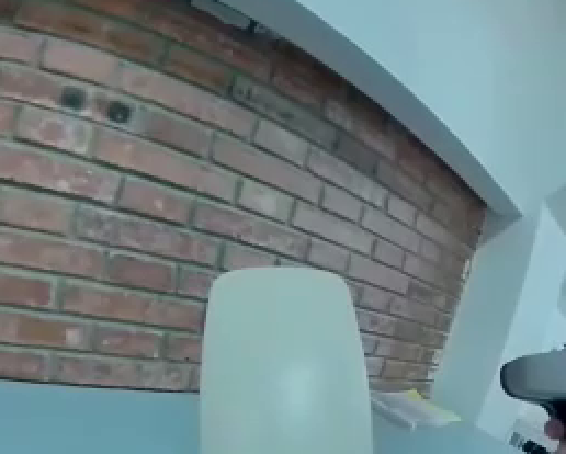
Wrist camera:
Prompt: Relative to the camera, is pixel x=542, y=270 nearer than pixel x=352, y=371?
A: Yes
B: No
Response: B

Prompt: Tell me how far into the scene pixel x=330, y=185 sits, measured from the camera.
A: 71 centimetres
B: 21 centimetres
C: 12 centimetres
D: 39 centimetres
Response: A

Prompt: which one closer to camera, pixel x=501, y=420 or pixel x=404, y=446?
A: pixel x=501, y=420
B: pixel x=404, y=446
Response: B

